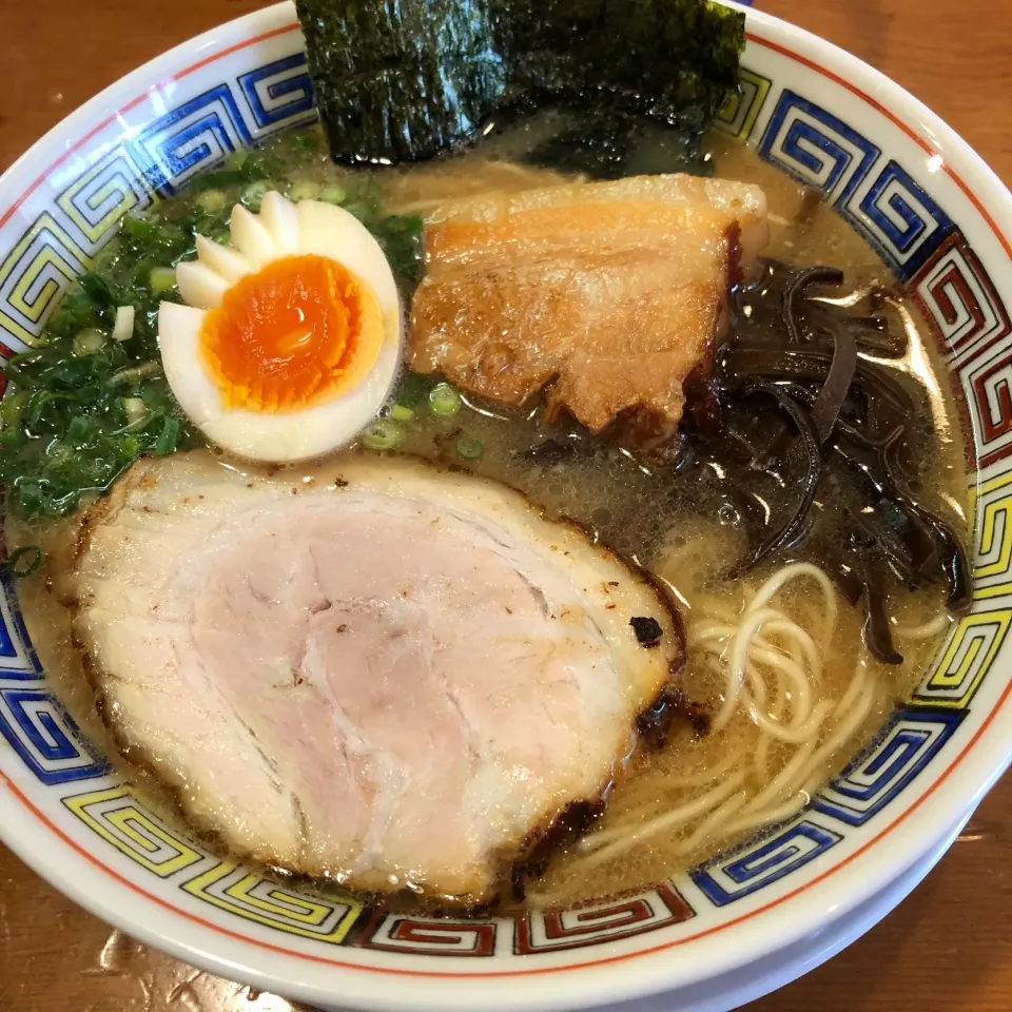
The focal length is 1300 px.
(1) Report the depth value at the egg yolk. Report lengths in cm.
Solution: 24.9
(2) What's the camera's distance to the soft boiled egg half? Report lengths in cm.
Solution: 25.0
(3) what is distance of the egg white to the camera
Report lengths in cm.
Solution: 26.0
(4) How wide do my fingers need to spread to hold the egg yolk? Report lengths in cm.
Solution: 3.4
(5) Would a 3 cm slot accommodate the soft boiled egg half widthwise?
Solution: No.
